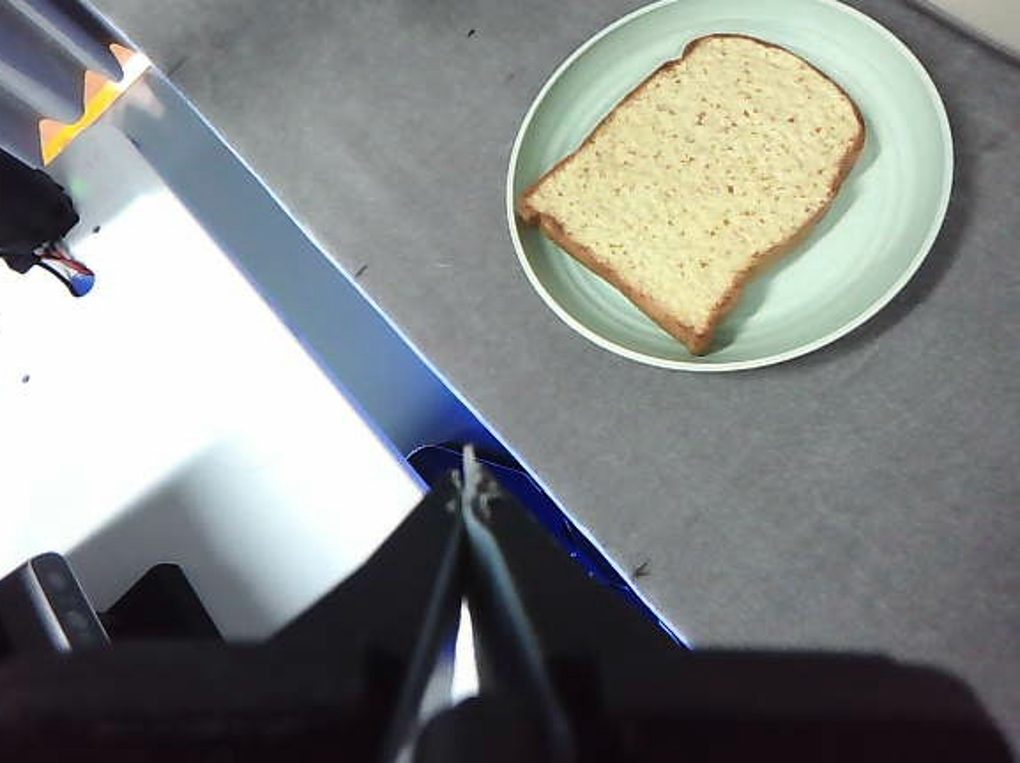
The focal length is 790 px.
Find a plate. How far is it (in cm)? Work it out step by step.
Position in the image: (872, 241)
Edge pixels: (508, 178), (951, 178)
Size in pixels = 951 - 508 = 443 px
True size ≈ 19.7 cm
Distance from the camera = focal length × true size / size in pixels = 790 × 19.7 / 443 = 35.1 cm
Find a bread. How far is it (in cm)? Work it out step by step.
Position in the image: (711, 170)
Edge pixels: (608, 280), (798, 59)
Size in pixels = √((798 - 608)² + (280 - 59)²) = 291 px
True size ≈ 14.1 cm
Distance from the camera = focal length × true size / size in pixels = 790 × 14.1 / 291 = 38.3 cm
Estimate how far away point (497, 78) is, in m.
0.46
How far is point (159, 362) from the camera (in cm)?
46.2
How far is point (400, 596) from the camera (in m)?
0.09
